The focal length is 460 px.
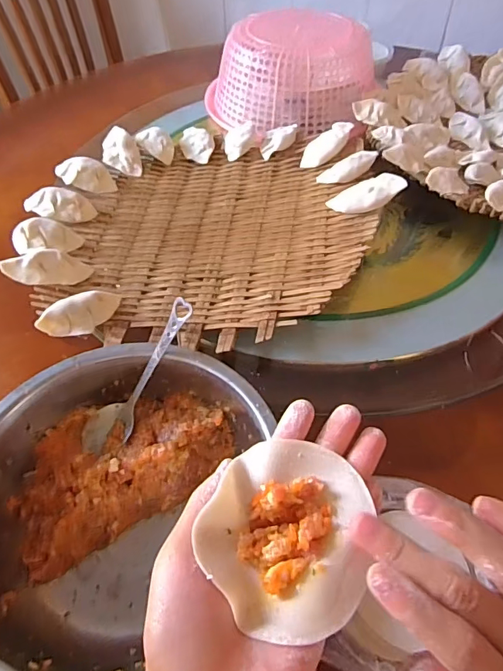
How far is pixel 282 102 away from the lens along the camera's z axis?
0.635 metres

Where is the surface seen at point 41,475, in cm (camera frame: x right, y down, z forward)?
(-17.4, 11.6, 37.7)

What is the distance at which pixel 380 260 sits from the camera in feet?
1.657

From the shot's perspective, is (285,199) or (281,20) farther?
(281,20)

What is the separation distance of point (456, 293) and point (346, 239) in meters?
0.131

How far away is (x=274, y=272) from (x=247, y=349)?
9.1 cm

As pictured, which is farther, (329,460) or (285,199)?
(285,199)

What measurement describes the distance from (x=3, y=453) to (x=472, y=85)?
78.3 centimetres

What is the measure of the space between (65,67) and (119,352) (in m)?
1.242

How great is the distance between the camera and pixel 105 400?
1.334 ft

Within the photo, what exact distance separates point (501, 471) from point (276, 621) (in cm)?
29.9

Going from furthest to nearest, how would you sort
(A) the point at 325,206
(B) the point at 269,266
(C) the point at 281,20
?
(C) the point at 281,20
(A) the point at 325,206
(B) the point at 269,266

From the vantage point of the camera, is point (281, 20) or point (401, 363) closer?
point (401, 363)

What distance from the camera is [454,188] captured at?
1.682 ft

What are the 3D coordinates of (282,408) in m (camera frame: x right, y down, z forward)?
(0.029, 0.069, 0.432)

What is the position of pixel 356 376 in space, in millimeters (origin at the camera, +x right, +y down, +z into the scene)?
(99, 38, 431)

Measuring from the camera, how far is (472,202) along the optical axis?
0.514 m

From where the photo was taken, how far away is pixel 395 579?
0.179m

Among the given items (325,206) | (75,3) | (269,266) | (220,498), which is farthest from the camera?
(75,3)

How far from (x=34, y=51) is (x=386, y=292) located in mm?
1226

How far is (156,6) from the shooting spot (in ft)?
4.478

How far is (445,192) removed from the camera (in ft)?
1.684

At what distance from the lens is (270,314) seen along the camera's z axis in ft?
1.399
